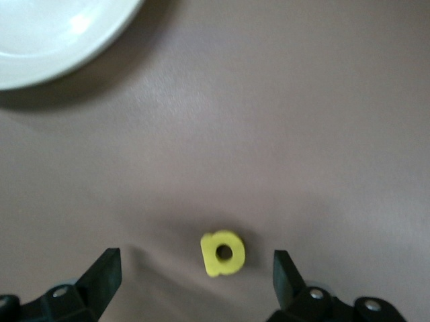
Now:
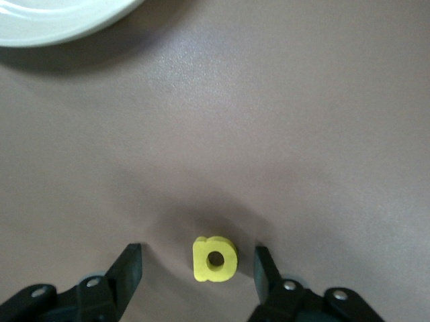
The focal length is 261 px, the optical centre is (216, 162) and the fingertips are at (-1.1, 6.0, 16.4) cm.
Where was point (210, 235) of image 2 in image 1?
[216, 229]
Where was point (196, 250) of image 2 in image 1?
[204, 245]
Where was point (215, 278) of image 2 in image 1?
[226, 270]
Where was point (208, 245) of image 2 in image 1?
[215, 239]
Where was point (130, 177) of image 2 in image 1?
[129, 191]
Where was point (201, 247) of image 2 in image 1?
[209, 242]
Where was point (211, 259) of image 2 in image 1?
[220, 253]
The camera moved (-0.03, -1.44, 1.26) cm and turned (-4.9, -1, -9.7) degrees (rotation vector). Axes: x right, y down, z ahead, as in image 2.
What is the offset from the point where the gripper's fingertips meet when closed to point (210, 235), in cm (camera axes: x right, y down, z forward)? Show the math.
Match in image 1: (216, 229)
Lens distortion: small
Without the rotation = (216, 229) rotated by (4.9, 1, 9.7) degrees = (211, 205)
Parallax in y = 205 - 235 = -30 px
Pixels from centre = 205 - 162 = 43 px
Depth = (focal length · move down - pixels from centre · move ahead) / parallax = (261 · (-1.44) - 43 · 1.26) / (-30) = (-375.84 - 54.18) / (-30) = -430.02 / (-30) = 14.3 cm
Right of the camera = (x - centre x) · depth / focal length = (210 - 216) · 14.3 / 261 = -0.3 cm
Down from the camera = (y - centre y) · depth / focal length = (235 - 162) · 14.3 / 261 = 4.0 cm
Offset = (right, down, depth) - fingertips = (-0.3, 4.0, 14.3) - (-1.1, 6.0, 16.4) = (0.8, -2.0, -2.1) cm
Would closing now pinch that exact spot? no
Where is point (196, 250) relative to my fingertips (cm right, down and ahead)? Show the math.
Match in image 1: (204, 245)
Lens distortion: small
Without the rotation = (204, 245) rotated by (4.9, 1, 9.7) degrees = (197, 218)
Parallax in y = 218 - 250 = -32 px
Pixels from centre = 218 - 162 = 56 px
Depth = (focal length · move down - pixels from centre · move ahead) / parallax = (261 · (-1.44) - 56 · 1.26) / (-32) = (-375.84 - 70.56) / (-32) = -446.4 / (-32) = 13.9 cm
Right of the camera = (x - centre x) · depth / focal length = (196 - 216) · 13.9 / 261 = -1.1 cm
Down from the camera = (y - centre y) · depth / focal length = (250 - 162) · 13.9 / 261 = 4.7 cm
Offset = (right, down, depth) - fingertips = (-1.1, 4.7, 13.9) - (-1.1, 6.0, 16.4) = (0.0, -1.3, -2.5) cm
Would closing now pinch that exact spot? maybe
